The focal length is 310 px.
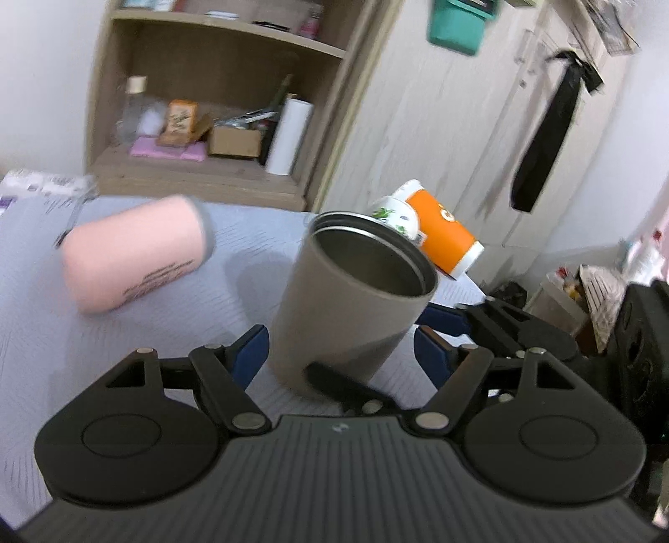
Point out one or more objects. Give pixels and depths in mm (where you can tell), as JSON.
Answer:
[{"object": "light bedspread", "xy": [50, 343]}, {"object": "grey metal cup", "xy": [351, 301], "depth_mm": 134}, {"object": "pink cup", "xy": [134, 255], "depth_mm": 170}]

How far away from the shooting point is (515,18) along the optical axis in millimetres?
477

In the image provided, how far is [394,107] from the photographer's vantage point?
0.559 metres

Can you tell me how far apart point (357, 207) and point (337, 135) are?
171 mm

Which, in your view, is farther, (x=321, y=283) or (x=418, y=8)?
(x=418, y=8)

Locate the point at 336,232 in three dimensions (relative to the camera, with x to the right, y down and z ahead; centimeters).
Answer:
(-0.2, -1.4, 17.9)

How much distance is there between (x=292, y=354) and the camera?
16.5 centimetres

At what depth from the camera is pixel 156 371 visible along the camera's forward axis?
2.90 inches

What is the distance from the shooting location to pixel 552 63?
22.96 inches

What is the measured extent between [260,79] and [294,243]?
0.630 m

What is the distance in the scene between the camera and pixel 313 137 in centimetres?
63.3

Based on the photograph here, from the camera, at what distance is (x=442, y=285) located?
376mm

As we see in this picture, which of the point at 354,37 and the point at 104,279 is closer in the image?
the point at 104,279

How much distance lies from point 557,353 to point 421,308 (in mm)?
92

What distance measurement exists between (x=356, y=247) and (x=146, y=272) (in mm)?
140

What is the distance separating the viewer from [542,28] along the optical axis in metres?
0.507

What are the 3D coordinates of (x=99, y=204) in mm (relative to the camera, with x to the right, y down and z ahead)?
(-251, -55, 252)

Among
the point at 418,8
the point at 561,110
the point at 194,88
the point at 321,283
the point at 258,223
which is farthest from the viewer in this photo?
the point at 194,88
